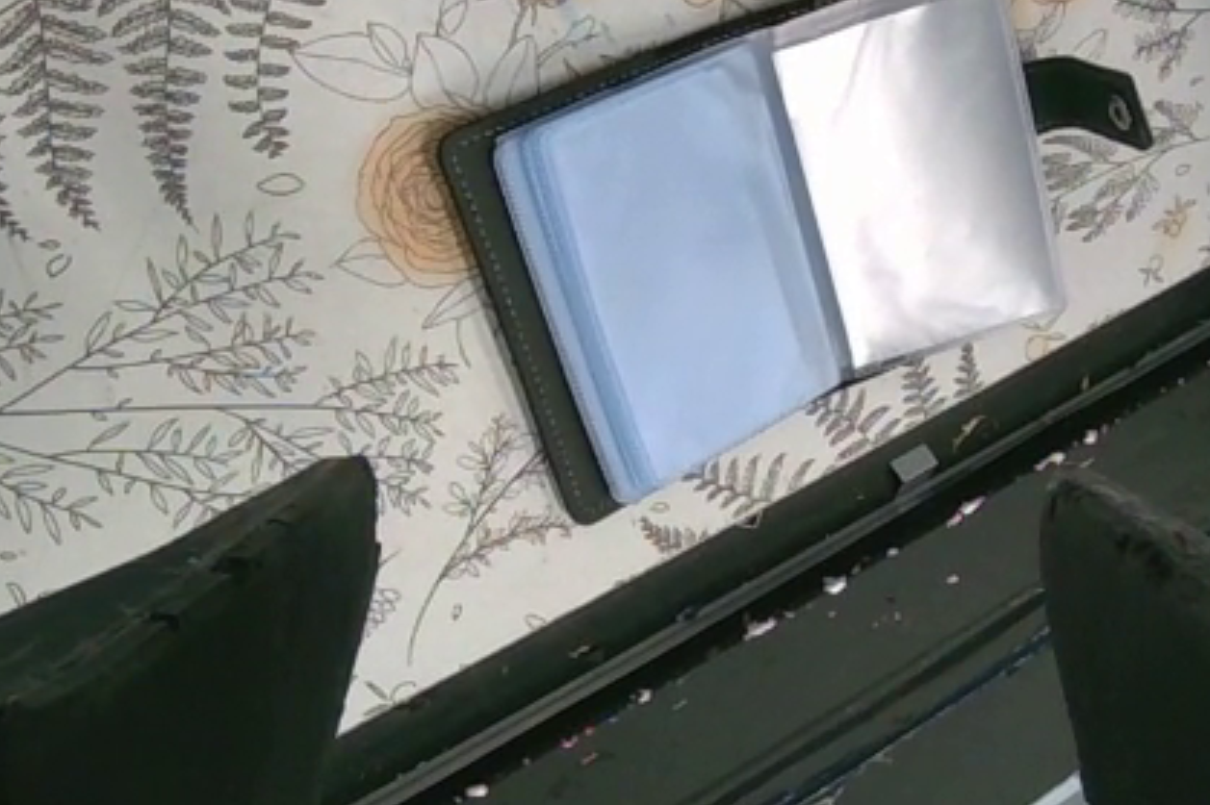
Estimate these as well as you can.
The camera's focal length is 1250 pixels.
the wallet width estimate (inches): 3.9
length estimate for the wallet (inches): 6.8
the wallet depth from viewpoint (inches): 12.2
